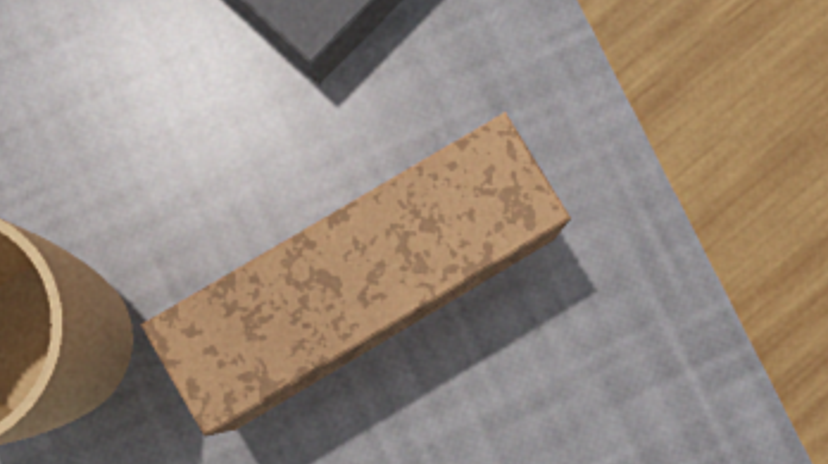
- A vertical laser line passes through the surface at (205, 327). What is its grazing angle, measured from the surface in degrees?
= 90
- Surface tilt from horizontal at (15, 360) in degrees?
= 0
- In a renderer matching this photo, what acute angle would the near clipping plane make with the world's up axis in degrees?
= 81
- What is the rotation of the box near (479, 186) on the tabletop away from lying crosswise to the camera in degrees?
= 31
